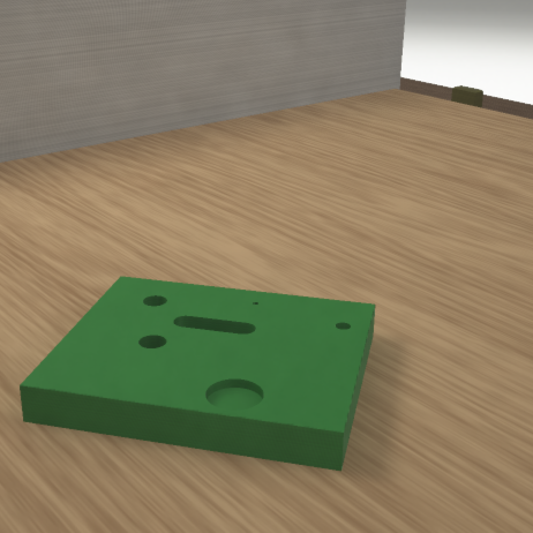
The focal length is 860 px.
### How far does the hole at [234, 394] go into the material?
0.007 meters

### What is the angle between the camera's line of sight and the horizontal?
24°

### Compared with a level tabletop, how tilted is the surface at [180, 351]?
0°

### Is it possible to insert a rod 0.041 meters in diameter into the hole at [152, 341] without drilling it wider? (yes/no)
no

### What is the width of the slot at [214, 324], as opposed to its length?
0.018 meters

